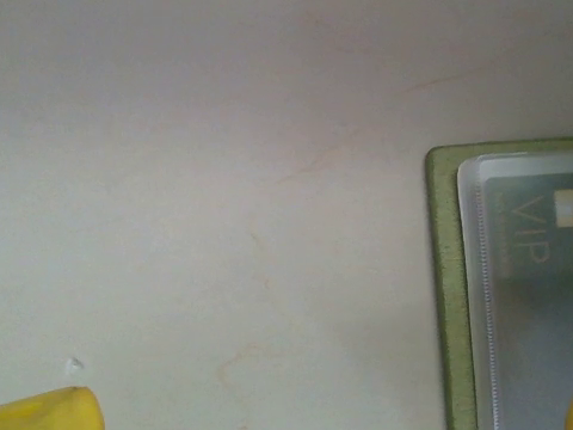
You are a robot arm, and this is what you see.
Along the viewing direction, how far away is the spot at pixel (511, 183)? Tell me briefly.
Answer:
The camera depth at the spot at pixel (511, 183) is 13.6cm.
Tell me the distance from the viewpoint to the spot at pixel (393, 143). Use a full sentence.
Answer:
The distance between the camera and the spot at pixel (393, 143) comes out to 14.1cm.
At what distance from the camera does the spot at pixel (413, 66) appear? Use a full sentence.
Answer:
The spot at pixel (413, 66) appears at a camera distance of 14.3cm.
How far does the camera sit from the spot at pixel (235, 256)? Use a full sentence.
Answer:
In camera coordinates, the spot at pixel (235, 256) has a depth of 13.6cm.
